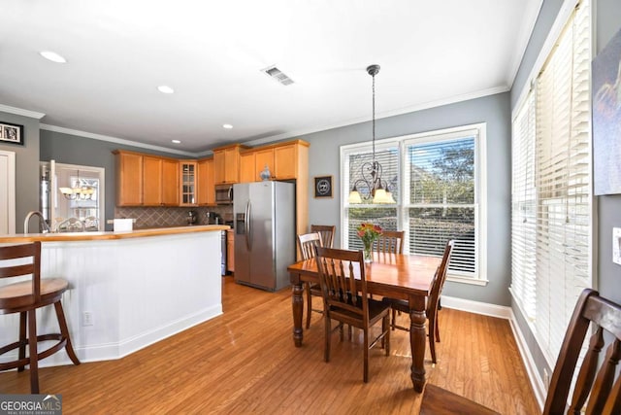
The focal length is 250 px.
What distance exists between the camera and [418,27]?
76.8 inches

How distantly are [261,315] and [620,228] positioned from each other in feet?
9.91

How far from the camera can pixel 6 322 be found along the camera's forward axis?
203cm

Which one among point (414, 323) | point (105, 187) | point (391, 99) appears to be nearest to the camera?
point (414, 323)

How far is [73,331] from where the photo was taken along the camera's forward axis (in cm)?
215

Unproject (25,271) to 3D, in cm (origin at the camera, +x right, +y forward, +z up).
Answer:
(-183, 162, -41)

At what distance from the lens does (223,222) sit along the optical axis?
5.59 metres

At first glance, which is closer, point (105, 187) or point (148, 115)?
point (148, 115)

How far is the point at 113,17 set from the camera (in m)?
1.81

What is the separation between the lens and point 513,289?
2.63m

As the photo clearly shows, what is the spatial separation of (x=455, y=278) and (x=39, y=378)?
4113 millimetres

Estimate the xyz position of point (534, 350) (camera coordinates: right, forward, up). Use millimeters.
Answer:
(1645, 1856, -1049)

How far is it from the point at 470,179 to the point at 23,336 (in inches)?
178

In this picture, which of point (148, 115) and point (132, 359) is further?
point (148, 115)

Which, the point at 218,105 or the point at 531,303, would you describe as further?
the point at 218,105

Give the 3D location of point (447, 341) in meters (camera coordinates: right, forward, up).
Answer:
(1.33, 2.44, -1.29)

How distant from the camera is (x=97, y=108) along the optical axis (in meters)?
3.42

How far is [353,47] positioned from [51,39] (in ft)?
8.05

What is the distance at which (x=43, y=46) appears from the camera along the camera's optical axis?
83.1 inches

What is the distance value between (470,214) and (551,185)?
1.63 m

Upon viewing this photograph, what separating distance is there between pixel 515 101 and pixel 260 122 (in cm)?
329

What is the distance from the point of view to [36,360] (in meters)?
1.69

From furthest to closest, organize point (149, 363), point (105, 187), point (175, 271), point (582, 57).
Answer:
point (105, 187)
point (175, 271)
point (149, 363)
point (582, 57)
